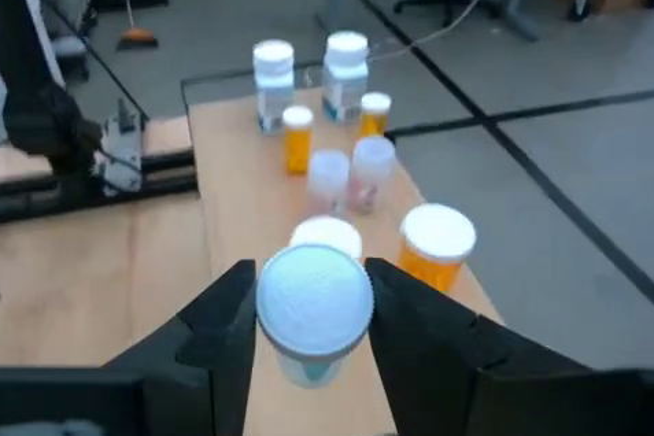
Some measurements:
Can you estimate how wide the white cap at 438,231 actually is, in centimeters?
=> around 4.5 cm
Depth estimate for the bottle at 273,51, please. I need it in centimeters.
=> around 42.8 cm
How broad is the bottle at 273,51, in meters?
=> around 0.036 m
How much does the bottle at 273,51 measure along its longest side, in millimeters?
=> around 90 mm
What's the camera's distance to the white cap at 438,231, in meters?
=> around 0.282 m
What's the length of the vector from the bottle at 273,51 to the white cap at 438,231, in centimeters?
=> around 24.1 cm
